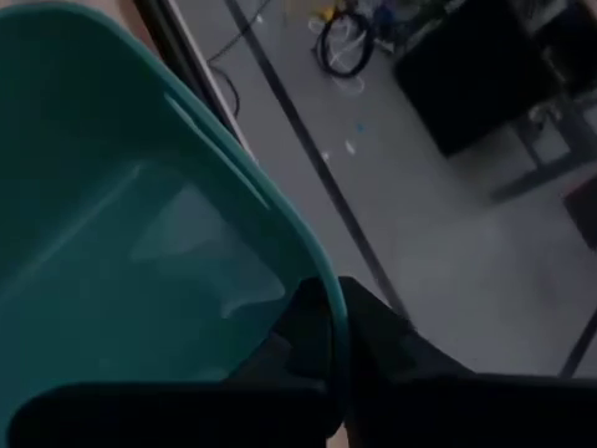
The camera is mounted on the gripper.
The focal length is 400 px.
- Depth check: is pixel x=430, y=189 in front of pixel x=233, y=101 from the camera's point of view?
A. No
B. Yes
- A.
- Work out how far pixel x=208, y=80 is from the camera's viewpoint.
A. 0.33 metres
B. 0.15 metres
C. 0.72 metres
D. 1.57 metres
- A.
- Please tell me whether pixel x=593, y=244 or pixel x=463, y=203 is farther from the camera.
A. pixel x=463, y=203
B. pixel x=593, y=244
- B.
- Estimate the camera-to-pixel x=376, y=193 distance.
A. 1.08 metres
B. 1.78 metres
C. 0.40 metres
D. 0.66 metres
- B.
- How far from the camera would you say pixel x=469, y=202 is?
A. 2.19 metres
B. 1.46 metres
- A.
